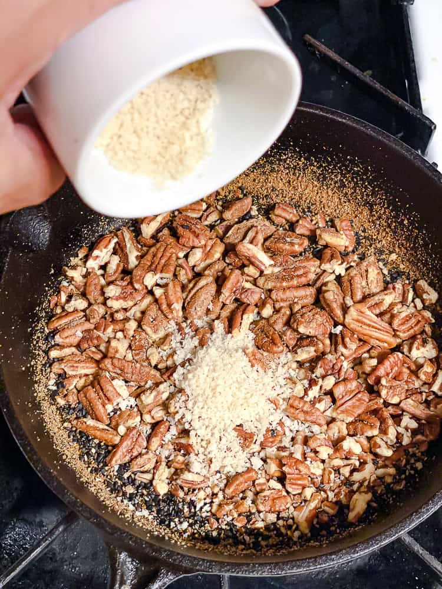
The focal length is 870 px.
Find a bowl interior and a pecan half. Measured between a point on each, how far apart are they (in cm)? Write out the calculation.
Bowl interior: at (233, 138), depth ≈ 31.0 cm
Pecan half: at (131, 370), depth ≈ 40.5 cm
Gap across the image ≈ 10.2 cm
Depth gap = 40.5 - 31.0 = 9.5 cm
Distance = √(gap across the image² + depth gap²) = √(10.2² + 9.5²) = 13.9 cm
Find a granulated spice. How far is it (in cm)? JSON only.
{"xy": [164, 125], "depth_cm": 29.7}
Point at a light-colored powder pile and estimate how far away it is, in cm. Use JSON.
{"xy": [227, 399], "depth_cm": 38.8}
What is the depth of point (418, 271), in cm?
43.4
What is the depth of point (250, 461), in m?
0.39
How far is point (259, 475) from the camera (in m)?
0.39
